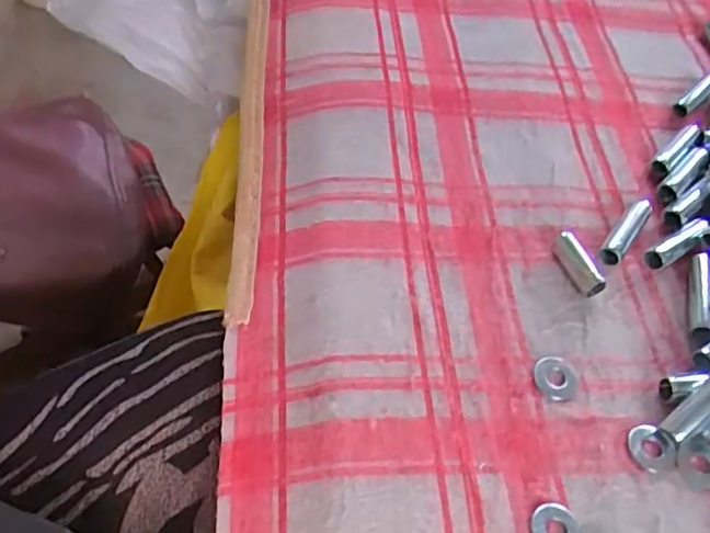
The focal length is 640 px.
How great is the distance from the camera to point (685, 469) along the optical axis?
246 mm

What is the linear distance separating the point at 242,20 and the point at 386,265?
0.991ft

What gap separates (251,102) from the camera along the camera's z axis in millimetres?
366

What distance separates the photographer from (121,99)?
38.52 inches

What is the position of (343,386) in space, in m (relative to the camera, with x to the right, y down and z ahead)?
(-0.005, 0.048, 0.256)

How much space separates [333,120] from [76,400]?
18.5 cm

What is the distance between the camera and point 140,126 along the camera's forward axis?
3.317 feet

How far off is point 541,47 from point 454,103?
77 millimetres

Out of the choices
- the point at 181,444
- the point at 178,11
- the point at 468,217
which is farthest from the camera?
the point at 178,11

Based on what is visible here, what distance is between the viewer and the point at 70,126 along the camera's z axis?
24.53 inches

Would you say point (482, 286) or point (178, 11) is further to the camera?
point (178, 11)

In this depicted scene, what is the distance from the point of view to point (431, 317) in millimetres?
278

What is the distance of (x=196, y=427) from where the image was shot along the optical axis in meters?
0.280

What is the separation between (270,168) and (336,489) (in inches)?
6.72

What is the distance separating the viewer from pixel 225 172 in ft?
1.706

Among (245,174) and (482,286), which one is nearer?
(482,286)

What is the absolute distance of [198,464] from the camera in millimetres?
276

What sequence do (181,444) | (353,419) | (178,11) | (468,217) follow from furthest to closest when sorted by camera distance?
(178,11) → (468,217) → (181,444) → (353,419)

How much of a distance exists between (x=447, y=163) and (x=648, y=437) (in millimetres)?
159

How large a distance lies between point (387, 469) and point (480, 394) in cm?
5.0

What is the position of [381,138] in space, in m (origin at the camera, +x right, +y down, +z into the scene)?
(0.014, -0.066, 0.330)

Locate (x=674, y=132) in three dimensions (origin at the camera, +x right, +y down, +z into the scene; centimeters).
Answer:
(17.9, -7.5, 36.1)
